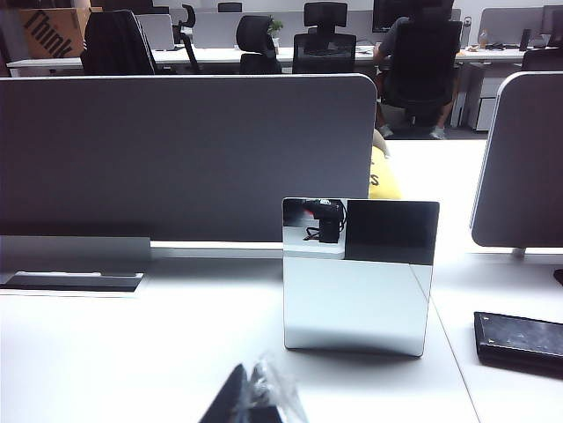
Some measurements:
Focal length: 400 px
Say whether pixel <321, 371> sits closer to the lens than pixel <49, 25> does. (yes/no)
yes
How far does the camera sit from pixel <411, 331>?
The image puts pixel <411, 331> at a depth of 21.7 in.
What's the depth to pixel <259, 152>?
Pixel <259, 152> has a depth from the camera of 28.2 in.
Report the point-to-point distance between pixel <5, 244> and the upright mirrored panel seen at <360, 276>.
A straight line from pixel <5, 244> to the upright mirrored panel seen at <360, 276> would be 27.7 in long.
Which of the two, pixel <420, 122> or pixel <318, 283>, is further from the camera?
Comparing pixel <318, 283> and pixel <420, 122>, the more distant object is pixel <420, 122>.
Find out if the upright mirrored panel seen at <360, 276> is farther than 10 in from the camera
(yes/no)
yes
